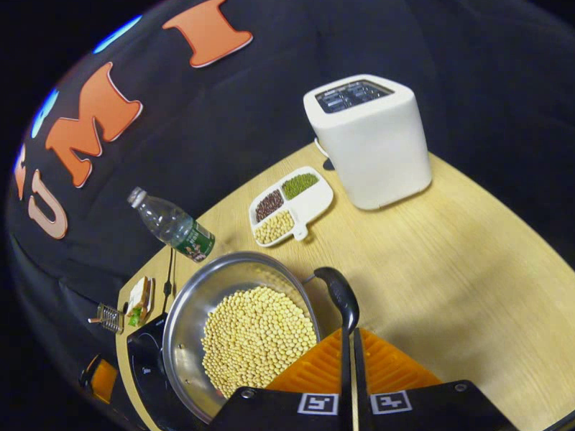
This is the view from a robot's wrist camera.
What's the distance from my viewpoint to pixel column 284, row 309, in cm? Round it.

About 26 cm.

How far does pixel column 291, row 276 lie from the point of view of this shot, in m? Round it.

Looks like 0.22 m.

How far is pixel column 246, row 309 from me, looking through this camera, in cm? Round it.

It's roughly 30 cm from the lens.

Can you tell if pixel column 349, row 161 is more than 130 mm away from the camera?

yes

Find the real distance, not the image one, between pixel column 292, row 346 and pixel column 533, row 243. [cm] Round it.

About 31 cm.

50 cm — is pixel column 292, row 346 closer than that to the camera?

yes

